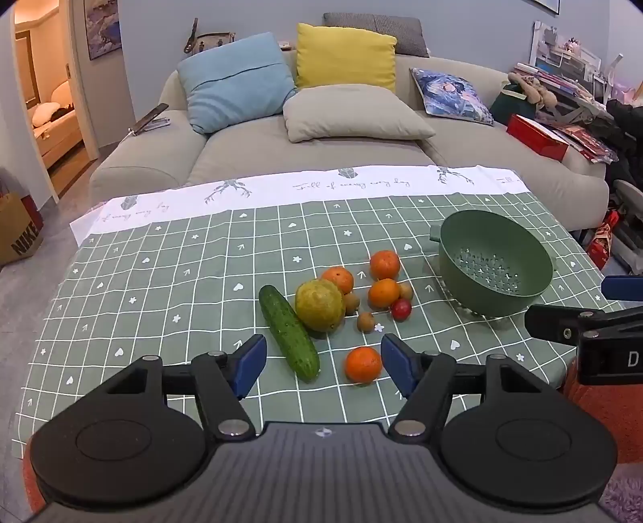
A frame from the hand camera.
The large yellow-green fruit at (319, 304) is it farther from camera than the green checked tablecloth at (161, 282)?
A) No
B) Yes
A)

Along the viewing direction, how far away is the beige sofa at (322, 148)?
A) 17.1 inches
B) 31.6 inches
B)

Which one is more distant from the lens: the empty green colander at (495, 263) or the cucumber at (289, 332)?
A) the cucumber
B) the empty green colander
B)

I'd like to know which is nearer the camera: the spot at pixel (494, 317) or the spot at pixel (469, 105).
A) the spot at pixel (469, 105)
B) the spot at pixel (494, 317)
B)

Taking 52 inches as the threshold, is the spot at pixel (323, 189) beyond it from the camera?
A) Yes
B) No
B)

